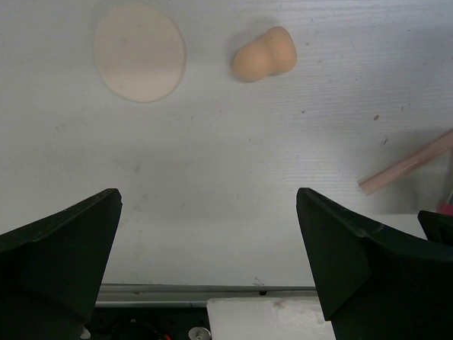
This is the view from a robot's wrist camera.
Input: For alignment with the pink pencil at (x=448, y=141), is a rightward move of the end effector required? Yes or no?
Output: Yes
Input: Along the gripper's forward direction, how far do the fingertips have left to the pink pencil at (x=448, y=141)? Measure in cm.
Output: 11.2cm
